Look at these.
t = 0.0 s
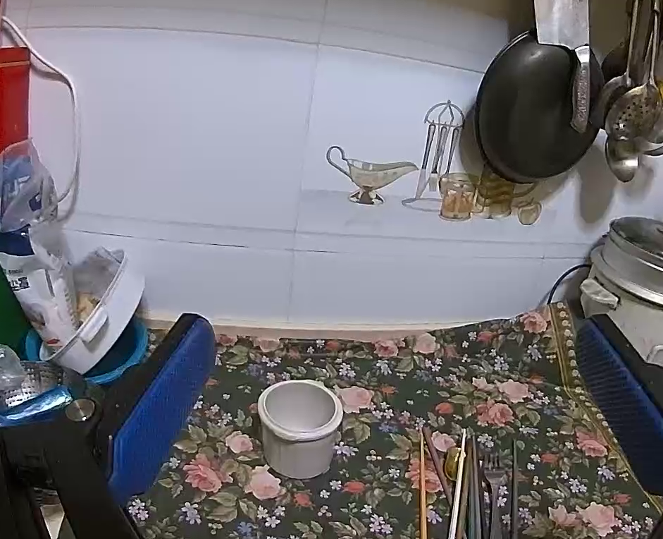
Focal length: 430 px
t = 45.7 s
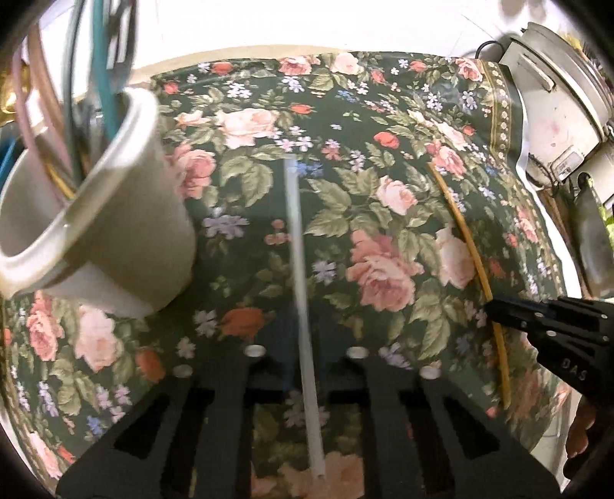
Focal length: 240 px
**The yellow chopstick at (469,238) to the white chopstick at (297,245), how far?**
14.6 centimeters

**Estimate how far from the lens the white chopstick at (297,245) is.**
14.5 centimeters

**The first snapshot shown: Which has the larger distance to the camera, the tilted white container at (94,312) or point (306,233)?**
point (306,233)

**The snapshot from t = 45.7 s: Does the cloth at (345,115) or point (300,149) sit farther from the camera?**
the cloth at (345,115)

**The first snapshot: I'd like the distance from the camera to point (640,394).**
7.5 centimeters

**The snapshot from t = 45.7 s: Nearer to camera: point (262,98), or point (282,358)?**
point (282,358)

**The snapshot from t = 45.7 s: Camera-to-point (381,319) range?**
13.5 centimeters

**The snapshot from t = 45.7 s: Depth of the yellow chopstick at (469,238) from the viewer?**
16.6 centimeters

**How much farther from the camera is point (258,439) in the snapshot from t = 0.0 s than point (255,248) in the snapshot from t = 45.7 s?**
38.7 centimeters

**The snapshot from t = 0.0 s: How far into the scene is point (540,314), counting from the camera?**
68.5 centimeters

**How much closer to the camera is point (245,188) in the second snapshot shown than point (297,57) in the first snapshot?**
36.2 centimeters

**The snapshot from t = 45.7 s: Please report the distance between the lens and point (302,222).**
15.2 centimeters

